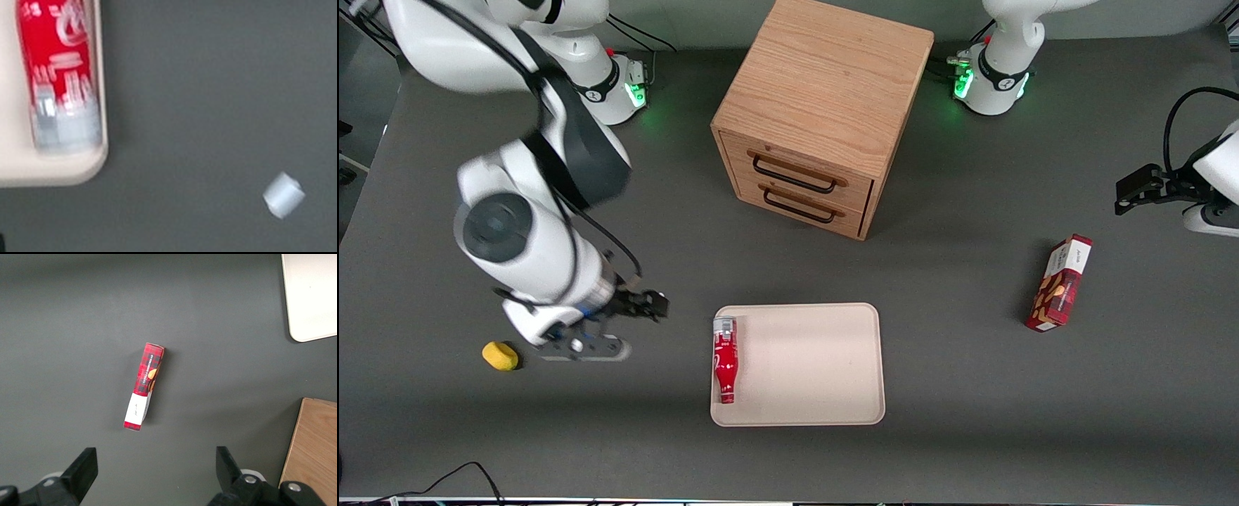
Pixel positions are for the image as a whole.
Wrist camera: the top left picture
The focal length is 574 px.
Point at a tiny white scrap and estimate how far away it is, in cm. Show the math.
Pixel: (282, 195)
Edge pixels: (269, 211), (296, 180)
Apparent size = √((296 - 269)² + (211 - 180)²) = 41 px
Physical size ≈ 3.6 cm
Depth = focal length · physical size / apparent size = 574 · 3.6 / 41 = 50.4 cm
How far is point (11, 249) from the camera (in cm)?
48.6
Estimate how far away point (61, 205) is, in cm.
48.4
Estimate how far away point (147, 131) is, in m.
0.481
